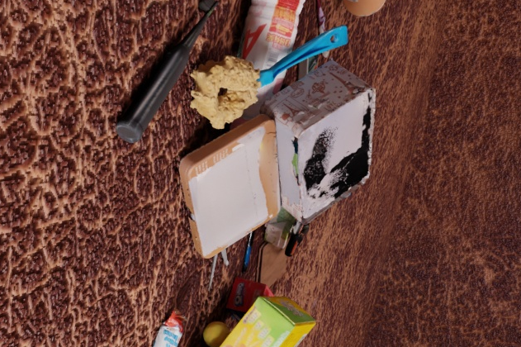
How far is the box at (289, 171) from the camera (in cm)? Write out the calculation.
Edge pixels: (190, 224), (374, 103)
Real size across the view ≈ 27.9 cm
Size in pixels = √((374 - 190)² + (224 - 103)²) = 220 px
Focal length ≈ 760 px
Distance = focal length × real size / size in pixels = 760 × 27.9 / 220 = 96.4 cm
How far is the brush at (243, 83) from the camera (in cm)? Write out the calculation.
Edge pixels: (208, 120), (346, 25)
Real size across the view ≈ 19.9 cm
Size in pixels = √((346 - 208)² + (120 - 25)²) = 168 px
Distance = focal length × real size / size in pixels = 760 × 19.9 / 168 = 90.0 cm
